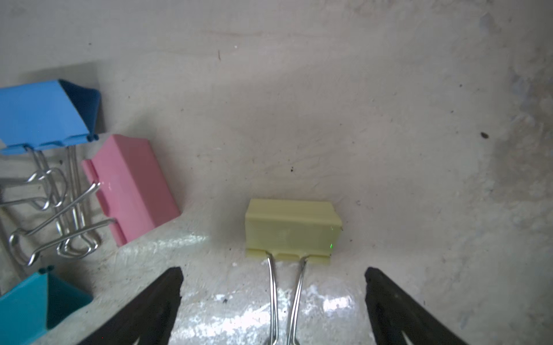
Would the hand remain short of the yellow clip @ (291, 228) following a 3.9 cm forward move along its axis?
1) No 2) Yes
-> 1
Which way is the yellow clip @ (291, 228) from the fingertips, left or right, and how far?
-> 0.9 cm to the right
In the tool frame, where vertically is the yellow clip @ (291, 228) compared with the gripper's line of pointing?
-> 1.7 cm up
